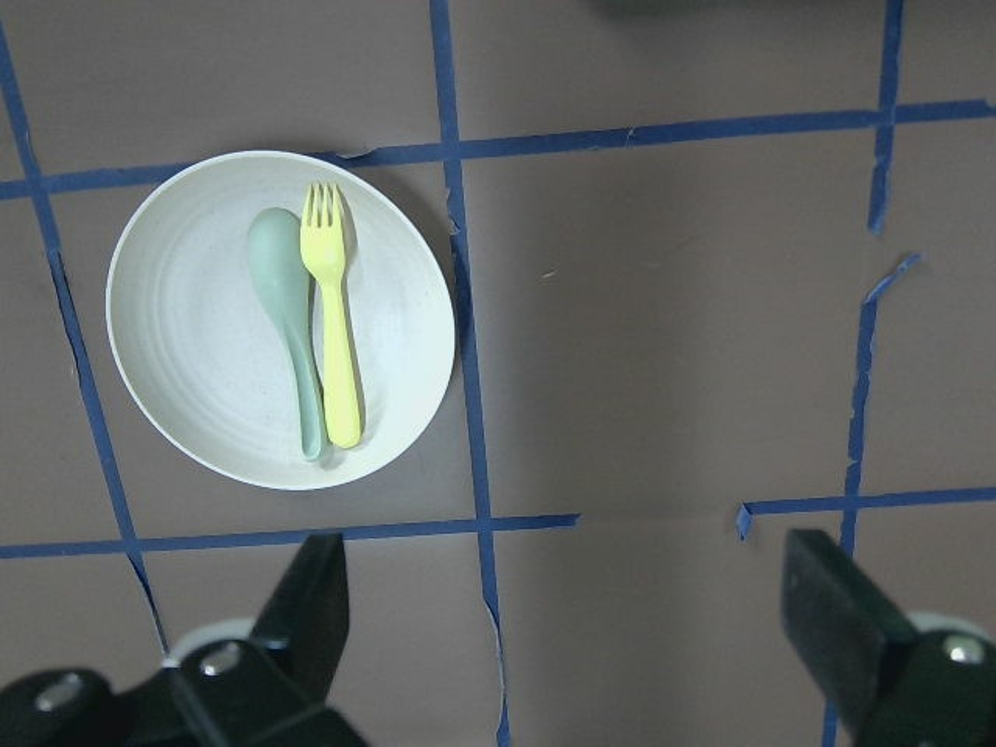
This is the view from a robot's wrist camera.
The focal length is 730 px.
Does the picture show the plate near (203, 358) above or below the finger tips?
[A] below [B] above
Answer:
[B] above
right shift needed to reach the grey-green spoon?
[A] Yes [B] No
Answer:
[B] No
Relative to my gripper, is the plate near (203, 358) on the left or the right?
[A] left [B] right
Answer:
[A] left
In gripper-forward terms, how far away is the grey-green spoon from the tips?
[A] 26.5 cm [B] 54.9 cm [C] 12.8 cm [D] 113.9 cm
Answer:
[A] 26.5 cm
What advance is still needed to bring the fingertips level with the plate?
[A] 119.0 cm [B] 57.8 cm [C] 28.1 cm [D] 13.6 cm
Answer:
[C] 28.1 cm
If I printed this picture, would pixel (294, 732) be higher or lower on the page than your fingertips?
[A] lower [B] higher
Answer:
[A] lower
